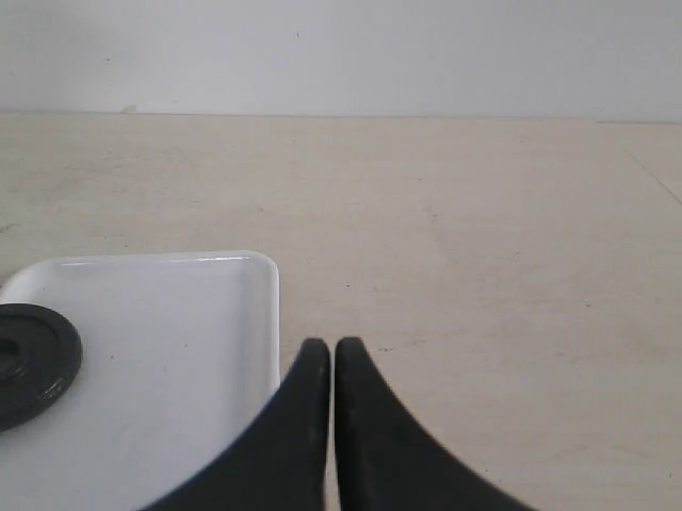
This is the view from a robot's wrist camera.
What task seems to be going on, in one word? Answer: unclear
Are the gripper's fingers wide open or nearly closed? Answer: nearly closed
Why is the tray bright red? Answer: The tray isn't red; it's white.
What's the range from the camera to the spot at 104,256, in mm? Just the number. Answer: 420
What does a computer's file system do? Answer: It organizes how files are stored and found on a drive.
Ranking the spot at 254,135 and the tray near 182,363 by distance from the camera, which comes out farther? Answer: spot at 254,135
